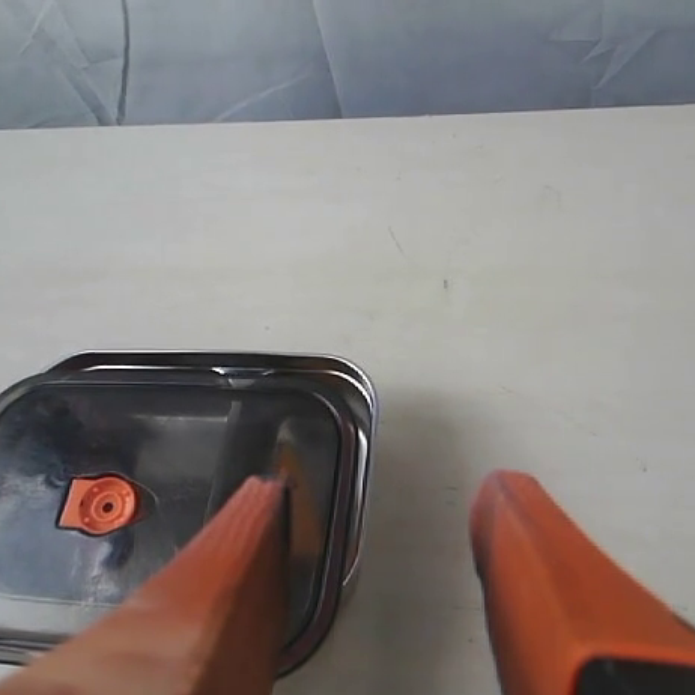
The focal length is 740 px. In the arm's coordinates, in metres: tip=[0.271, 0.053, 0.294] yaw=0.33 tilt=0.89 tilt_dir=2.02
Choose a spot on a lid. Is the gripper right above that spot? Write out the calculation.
Lid: at (106, 458)
Spot straight below the gripper: (468, 693)
Error right in the picture ≈ -0.193 m
Error up in the picture ≈ 0.114 m
Picture right, in the arm's axes = (cos(yaw), sin(yaw)) = (cos(0.33), sin(0.33)) = (0.946, 0.324)
Picture up, in the arm's axes = (-sin(yaw), cos(yaw)) = (-0.324, 0.946)
Move = error right × picture right + error up × picture up = -0.193 × (0.946, 0.324) + 0.114 × (-0.324, 0.946) = (-0.220, 0.045) m
Goal = tip + move = (0.271, 0.053) + (-0.220, 0.045) = (0.051, 0.098) m
Distance to move = √((-0.220)² + 0.045²) = 0.225 m
Lined up (within 0.02 m)? 0.225 ≥ 0.02, so no
